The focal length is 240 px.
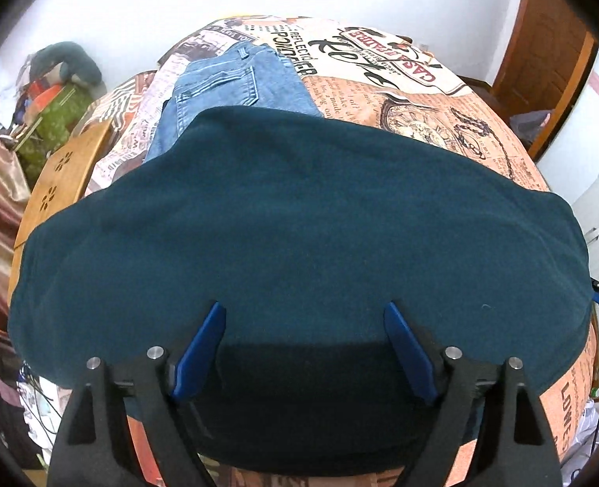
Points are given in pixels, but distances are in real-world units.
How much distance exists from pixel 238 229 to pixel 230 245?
0.010 meters

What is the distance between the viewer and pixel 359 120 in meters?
0.220

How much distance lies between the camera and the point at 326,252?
12.8 cm

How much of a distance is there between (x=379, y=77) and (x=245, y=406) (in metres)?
0.452

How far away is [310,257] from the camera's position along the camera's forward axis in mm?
126

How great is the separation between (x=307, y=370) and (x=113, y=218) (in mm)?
200

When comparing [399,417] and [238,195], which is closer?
[399,417]

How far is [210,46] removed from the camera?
1.303 feet

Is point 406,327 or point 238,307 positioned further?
point 238,307

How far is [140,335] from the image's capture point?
112 mm

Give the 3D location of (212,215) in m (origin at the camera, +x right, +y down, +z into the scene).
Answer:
(-0.055, -0.017, 0.145)

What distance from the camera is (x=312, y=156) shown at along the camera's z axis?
15.9cm

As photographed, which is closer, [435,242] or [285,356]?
[285,356]

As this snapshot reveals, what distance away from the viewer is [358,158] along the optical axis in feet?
0.520

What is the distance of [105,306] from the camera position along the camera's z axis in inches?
4.78

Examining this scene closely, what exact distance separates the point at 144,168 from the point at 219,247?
128mm

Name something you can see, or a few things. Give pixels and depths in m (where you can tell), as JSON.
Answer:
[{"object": "dark teal pants", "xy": [303, 231], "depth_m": 0.131}, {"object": "printed bedspread", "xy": [440, 105], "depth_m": 0.290}, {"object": "wooden board", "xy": [60, 176]}]

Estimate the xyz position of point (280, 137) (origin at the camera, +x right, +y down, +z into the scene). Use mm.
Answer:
(-15, -79, 168)
